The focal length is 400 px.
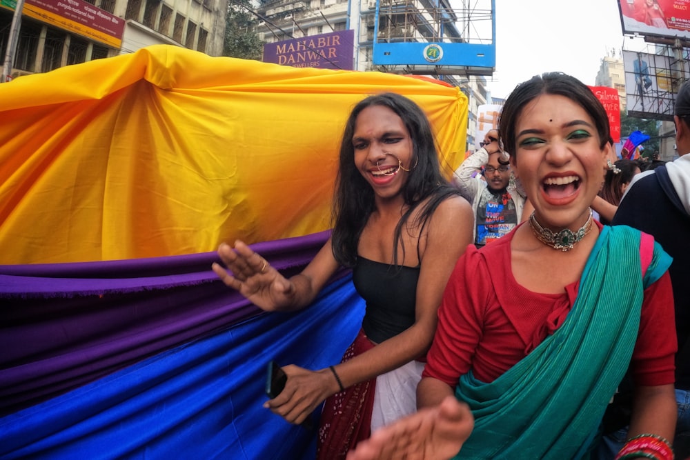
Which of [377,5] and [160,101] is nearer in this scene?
[160,101]

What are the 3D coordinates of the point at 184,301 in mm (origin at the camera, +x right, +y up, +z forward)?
(-570, -252, 1404)

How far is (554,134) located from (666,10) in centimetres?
2374

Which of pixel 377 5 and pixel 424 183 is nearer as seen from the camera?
pixel 424 183

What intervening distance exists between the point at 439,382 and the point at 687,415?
2.30 feet

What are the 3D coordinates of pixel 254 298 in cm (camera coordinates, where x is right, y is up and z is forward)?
(-31, -23, 136)

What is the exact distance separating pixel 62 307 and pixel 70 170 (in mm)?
496

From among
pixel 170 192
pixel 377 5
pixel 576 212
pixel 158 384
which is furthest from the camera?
pixel 377 5

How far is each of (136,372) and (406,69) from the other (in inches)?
985

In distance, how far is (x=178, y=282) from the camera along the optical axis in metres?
1.36

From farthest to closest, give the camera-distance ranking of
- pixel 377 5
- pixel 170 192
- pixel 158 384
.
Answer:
1. pixel 377 5
2. pixel 170 192
3. pixel 158 384

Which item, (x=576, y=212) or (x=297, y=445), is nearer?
(x=576, y=212)

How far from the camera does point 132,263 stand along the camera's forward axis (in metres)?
1.31

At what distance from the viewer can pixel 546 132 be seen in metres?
1.03

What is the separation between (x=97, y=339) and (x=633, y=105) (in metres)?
23.2

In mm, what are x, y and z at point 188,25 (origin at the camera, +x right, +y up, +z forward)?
(-7932, 10401, 20062)

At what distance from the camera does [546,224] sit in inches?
42.2

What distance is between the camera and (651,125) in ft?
118

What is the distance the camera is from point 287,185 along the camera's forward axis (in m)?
1.72

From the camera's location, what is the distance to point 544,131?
1031mm

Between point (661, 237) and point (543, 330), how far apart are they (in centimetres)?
54

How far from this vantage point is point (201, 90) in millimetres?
1535

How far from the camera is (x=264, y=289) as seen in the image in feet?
4.54
